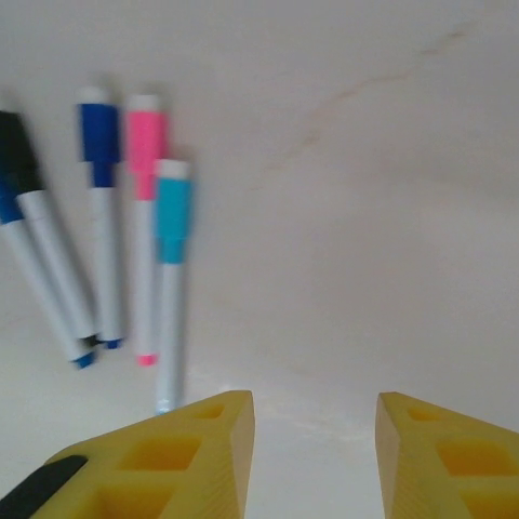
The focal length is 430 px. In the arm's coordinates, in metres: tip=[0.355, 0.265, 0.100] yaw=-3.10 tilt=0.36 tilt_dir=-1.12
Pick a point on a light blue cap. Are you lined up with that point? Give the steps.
Light blue cap: pixel (173, 214)
Spot straight below the gripper: (344, 314)
Error right in the picture ≈ -0.068 m
Error up in the picture ≈ 0.041 m
Picture right, in the arm's axes = (cos(yaw), sin(yaw)) = (cos(-3.10), sin(-3.10)) = (-0.999, -0.042)
Picture up, in the arm's axes = (-sin(yaw), cos(yaw)) = (0.042, -0.999)
Move = error right × picture right + error up × picture up = -0.068 × (-0.999, -0.042) + 0.041 × (0.042, -0.999) = (0.070, -0.038) m
Goal = tip + move = (0.355, 0.265) + (0.070, -0.038) = (0.425, 0.227) m
Distance to move = √(0.070² + (-0.038)²) = 0.080 m
Lined up (within 0.02 m)? 0.080 ≥ 0.02, so no
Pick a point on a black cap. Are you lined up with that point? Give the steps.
Black cap: pixel (12, 149)
Spot straight below the gripper: (344, 314)
Error right in the picture ≈ -0.139 m
Error up in the picture ≈ 0.068 m
Picture right, in the arm's axes = (cos(yaw), sin(yaw)) = (cos(-3.10), sin(-3.10)) = (-0.999, -0.042)
Picture up, in the arm's axes = (-sin(yaw), cos(yaw)) = (0.042, -0.999)
Move = error right × picture right + error up × picture up = -0.139 × (-0.999, -0.042) + 0.068 × (0.042, -0.999) = (0.142, -0.062) m
Goal = tip + move = (0.355, 0.265) + (0.142, -0.062) = (0.497, 0.203) m
Distance to move = √(0.142² + (-0.062)²) = 0.155 m
Lined up (within 0.02 m)? 0.155 ≥ 0.02, so no
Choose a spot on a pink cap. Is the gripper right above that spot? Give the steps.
Pink cap: pixel (146, 132)
Spot straight below the gripper: (344, 314)
Error right in the picture ≈ -0.078 m
Error up in the picture ≈ 0.073 m
Picture right, in the arm's axes = (cos(yaw), sin(yaw)) = (cos(-3.10), sin(-3.10)) = (-0.999, -0.042)
Picture up, in the arm's axes = (-sin(yaw), cos(yaw)) = (0.042, -0.999)
Move = error right × picture right + error up × picture up = -0.078 × (-0.999, -0.042) + 0.073 × (0.042, -0.999) = (0.081, -0.070) m
Goal = tip + move = (0.355, 0.265) + (0.081, -0.070) = (0.436, 0.195) m
Distance to move = √(0.081² + (-0.070)²) = 0.107 m
Lined up (within 0.02 m)? 0.107 ≥ 0.02, so no
